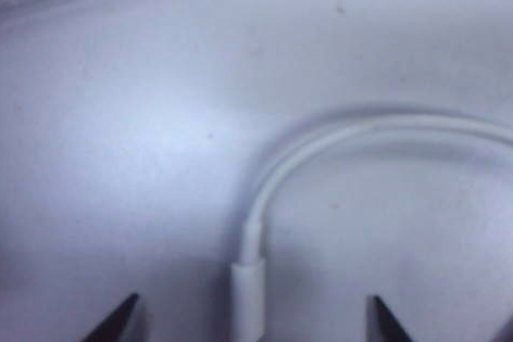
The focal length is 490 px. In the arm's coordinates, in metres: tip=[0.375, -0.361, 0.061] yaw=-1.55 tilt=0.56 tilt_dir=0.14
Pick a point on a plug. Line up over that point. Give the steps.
Plug: pixel (247, 305)
Going straight down, the gripper lands at: (272, 264)
Gap right in the image ≈ -0.005 m
Gap up in the image ≈ -0.010 m
Image right, in the arm's axes = (cos(yaw), sin(yaw)) = (cos(-1.55), sin(-1.55)) = (0.021, -1.000)
Image up, in the arm's axes = (-sin(yaw), cos(yaw)) = (1.000, 0.021)
Move = gap right × image right + gap up × image up = -0.005 × (0.021, -1.000) + (-0.010) × (1.000, 0.021) = (-0.010, 0.005) m
Target = tip + move = (0.375, -0.361) + (-0.010, 0.005) = (0.365, -0.356) m
Distance to move = √((-0.010)² + 0.005²) = 0.011 m
Lined up before moving (within 0.02 m)? 0.011 < 0.02, so yes
